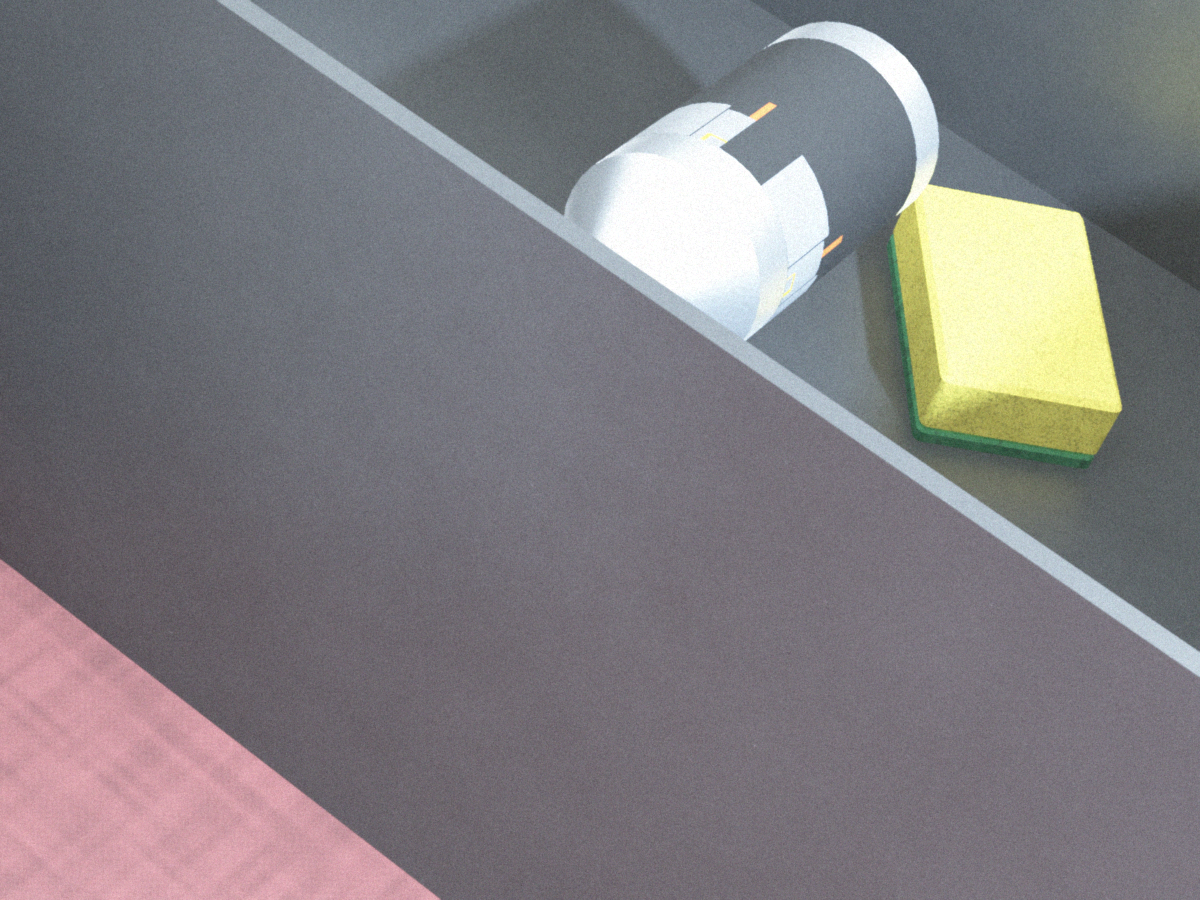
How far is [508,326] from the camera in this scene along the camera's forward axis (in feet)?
1.974

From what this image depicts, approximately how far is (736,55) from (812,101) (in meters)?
0.194

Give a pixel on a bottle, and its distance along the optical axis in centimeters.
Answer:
(767,173), 78.3 centimeters

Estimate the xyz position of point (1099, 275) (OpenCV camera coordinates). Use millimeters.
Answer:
(174, -61, 969)

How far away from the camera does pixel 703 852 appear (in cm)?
65.5

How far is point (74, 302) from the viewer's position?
0.686m

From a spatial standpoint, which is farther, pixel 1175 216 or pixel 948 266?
pixel 1175 216

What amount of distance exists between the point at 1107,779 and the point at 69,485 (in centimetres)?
29.7

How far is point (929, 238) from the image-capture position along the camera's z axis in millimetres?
911

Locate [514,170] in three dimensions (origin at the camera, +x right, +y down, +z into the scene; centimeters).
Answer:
(-2.9, -9.3, 92.7)

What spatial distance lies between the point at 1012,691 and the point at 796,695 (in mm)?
57

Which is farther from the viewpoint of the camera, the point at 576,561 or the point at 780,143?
the point at 780,143

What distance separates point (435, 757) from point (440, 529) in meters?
0.075

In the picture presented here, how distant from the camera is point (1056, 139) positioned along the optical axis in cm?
98.0

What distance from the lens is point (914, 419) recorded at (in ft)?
2.913

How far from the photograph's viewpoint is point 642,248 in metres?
0.761

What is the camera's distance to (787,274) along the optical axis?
2.583 ft
